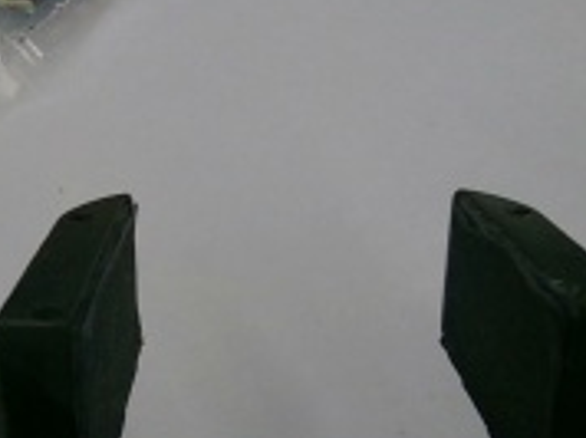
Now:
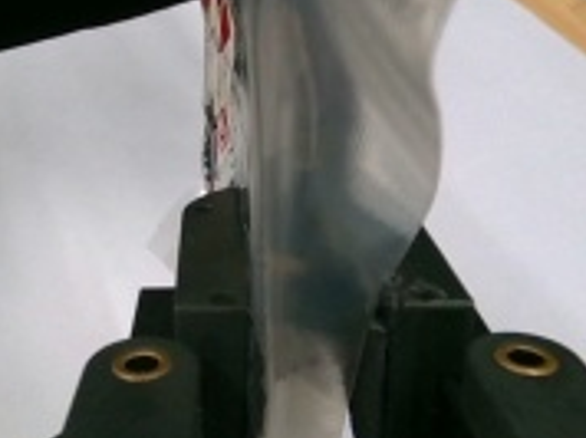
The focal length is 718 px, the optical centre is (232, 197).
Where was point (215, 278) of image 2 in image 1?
on the gripper
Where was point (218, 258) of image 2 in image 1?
on the gripper
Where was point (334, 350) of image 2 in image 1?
moved
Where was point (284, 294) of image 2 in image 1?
moved
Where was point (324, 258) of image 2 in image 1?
moved
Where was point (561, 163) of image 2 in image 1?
out of view
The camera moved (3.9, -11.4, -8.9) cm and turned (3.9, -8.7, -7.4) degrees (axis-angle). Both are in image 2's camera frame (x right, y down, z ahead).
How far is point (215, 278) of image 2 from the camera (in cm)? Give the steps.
In image 1: it moves with the camera, so can't triangulate
Depth by eye ≈ 8.6 cm
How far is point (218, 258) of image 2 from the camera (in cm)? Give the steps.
In image 1: it moves with the camera, so can't triangulate
Depth by eye ≈ 9.1 cm
